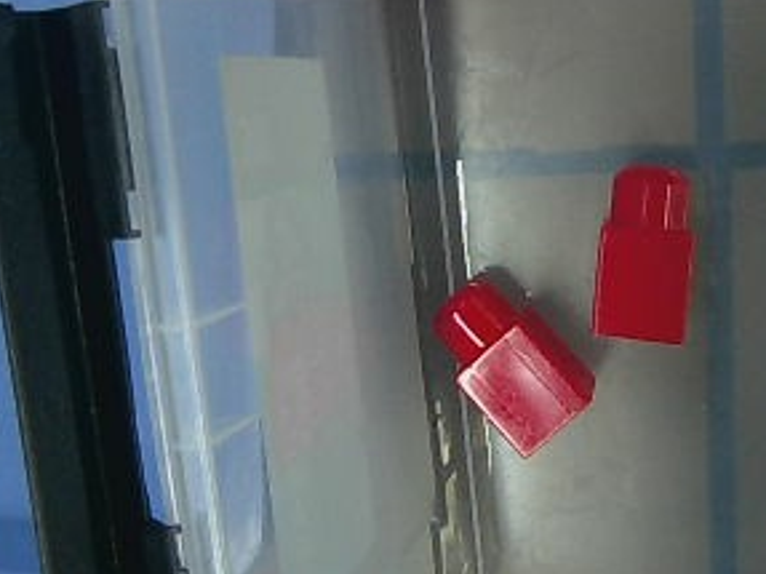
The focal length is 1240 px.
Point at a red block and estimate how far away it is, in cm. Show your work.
Position in the image: (644, 276)
Endpoints: (637, 337), (656, 167)
Size in pixels = √((656 - 637)² + (337 - 167)²) = 171 px
Real size ≈ 5.7 cm
Depth = focal length · real size / size in pixels = 1240 · 5.7 / 171 = 41.3 cm
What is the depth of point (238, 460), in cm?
29.7
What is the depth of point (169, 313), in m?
0.278
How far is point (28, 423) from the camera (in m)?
0.274
